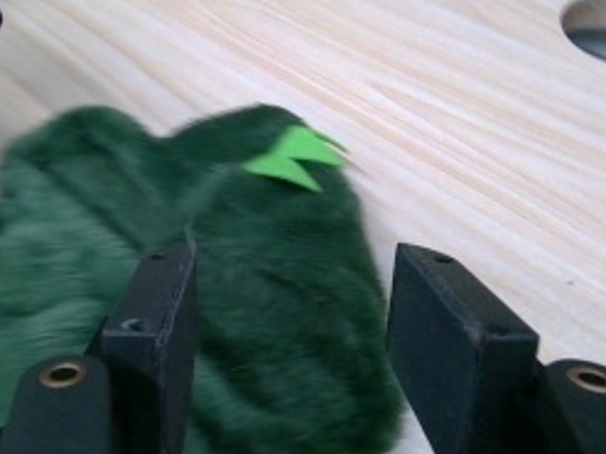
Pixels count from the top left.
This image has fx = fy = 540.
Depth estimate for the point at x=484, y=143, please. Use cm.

Its depth is about 20.8 centimetres.

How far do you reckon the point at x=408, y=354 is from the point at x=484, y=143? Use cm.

About 13.5 centimetres.

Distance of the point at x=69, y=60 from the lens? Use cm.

23.4 centimetres from the camera.

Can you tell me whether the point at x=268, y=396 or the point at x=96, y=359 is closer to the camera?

The closer one is the point at x=96, y=359.

